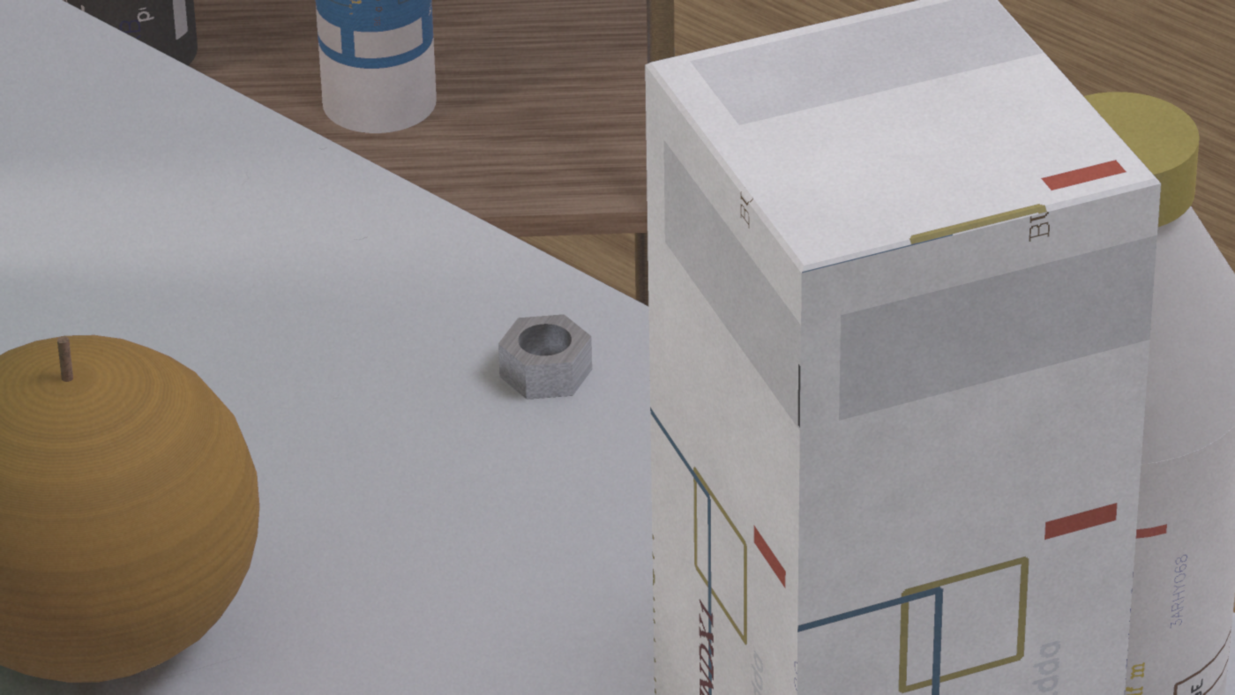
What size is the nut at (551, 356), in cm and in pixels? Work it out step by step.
True size ≈ 2.2 cm
Edges: (499, 360), (591, 353)
Size in the image = √((591 − 499)² + (360 − 353)²) = 92 px
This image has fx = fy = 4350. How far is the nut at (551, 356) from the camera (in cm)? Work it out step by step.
Depth = focal length × true size ÷ size in the image = 4350 × 2.2 ÷ 92 = 104.0 cm
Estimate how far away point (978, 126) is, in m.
0.752
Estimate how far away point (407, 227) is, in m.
1.088
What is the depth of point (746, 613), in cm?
79.0
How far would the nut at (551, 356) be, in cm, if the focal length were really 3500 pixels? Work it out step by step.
Depth = focal length × true size ÷ size in the image = 3500 × 2.2 ÷ 92 = 83.7 cm
